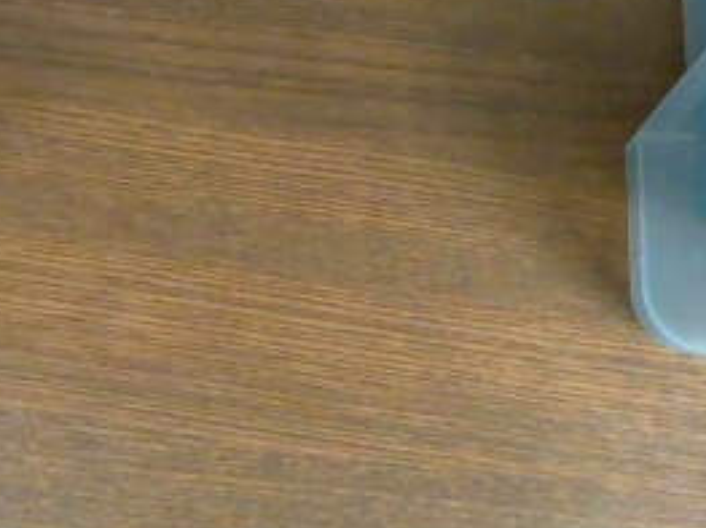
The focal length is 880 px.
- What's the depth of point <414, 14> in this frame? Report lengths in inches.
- The camera is 11.5 in from point <414, 14>.
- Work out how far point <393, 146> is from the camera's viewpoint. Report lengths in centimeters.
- Close to 28.0 cm.
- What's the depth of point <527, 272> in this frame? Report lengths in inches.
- 10.9 in.
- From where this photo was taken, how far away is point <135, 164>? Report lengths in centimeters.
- Approximately 26.8 cm.
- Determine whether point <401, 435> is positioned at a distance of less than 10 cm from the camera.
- no
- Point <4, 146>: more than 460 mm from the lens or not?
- no
